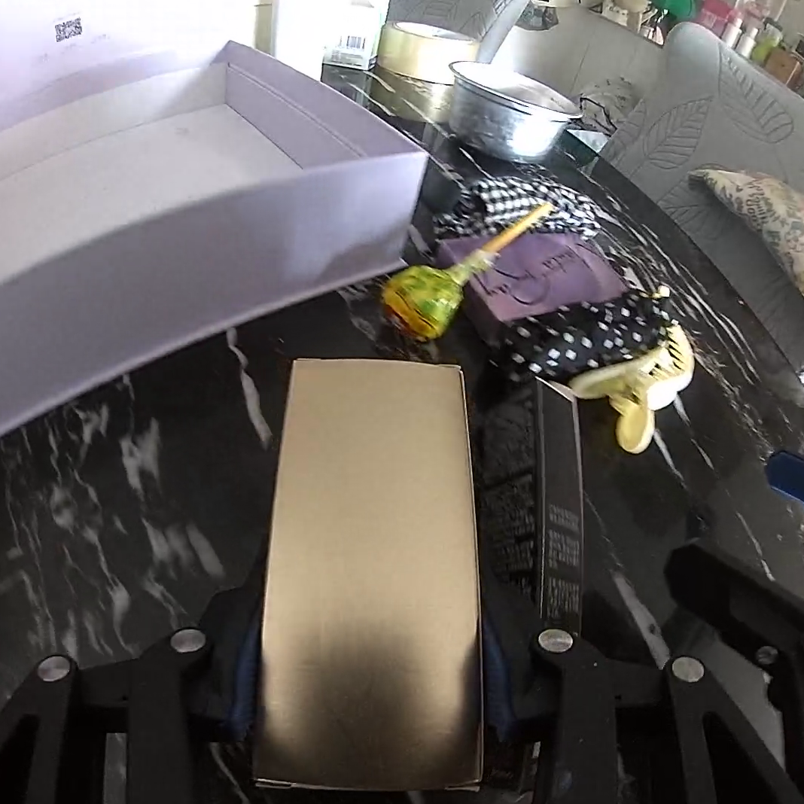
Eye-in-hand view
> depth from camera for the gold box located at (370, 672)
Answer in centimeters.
Maybe 8.0 centimeters.
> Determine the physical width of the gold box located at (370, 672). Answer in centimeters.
Close to 4.3 centimeters.
